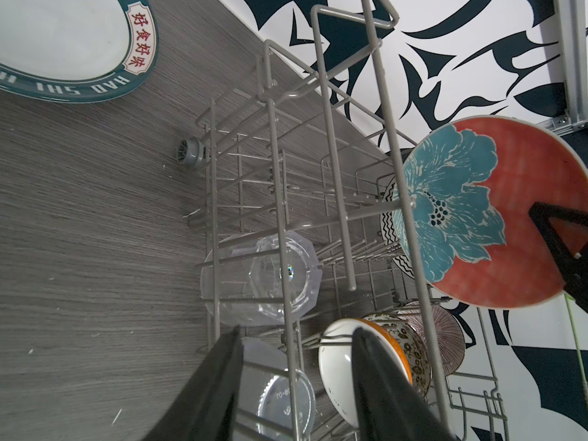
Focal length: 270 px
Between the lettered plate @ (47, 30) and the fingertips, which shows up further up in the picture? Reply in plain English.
The lettered plate @ (47, 30) is further up in the picture.
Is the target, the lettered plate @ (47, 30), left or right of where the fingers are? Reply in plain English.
The answer is left.
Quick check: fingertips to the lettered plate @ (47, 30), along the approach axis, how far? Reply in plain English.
The lettered plate @ (47, 30): 8.7 inches.
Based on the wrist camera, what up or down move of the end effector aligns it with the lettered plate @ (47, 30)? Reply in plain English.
Should be 4.0 inches up.
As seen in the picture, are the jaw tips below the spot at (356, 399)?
No.
